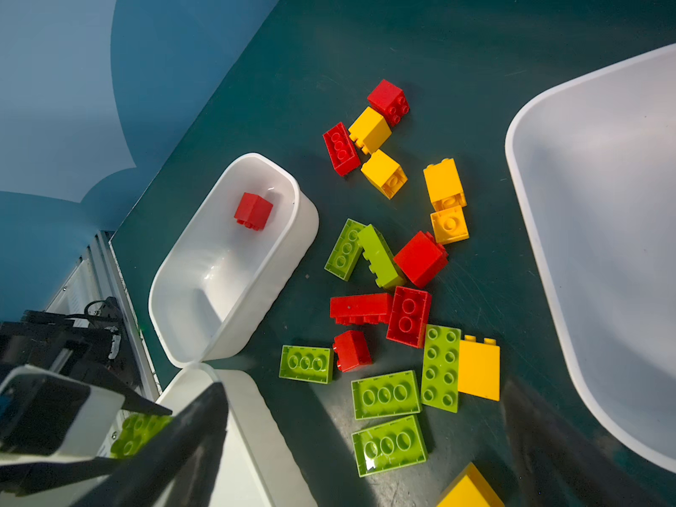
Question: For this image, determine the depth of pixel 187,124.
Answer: 67.3 cm

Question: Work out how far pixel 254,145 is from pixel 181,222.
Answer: 19.2 cm

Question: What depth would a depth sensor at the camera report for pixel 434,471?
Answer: 24.6 cm

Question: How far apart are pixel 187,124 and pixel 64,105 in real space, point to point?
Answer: 20.1 cm

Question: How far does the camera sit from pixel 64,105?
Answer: 54.6 cm

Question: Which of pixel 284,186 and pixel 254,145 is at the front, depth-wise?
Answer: pixel 284,186

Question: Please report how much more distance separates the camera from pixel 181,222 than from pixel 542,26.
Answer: 25.2 cm

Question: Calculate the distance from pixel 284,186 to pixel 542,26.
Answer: 36.1 cm

